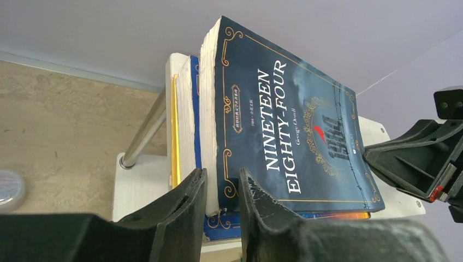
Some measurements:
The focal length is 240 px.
The approach-axis offset between the TCP and the book at pixel (280,131) is 1.9in.
To center on the book at pixel (280,131), the arm must translate right.
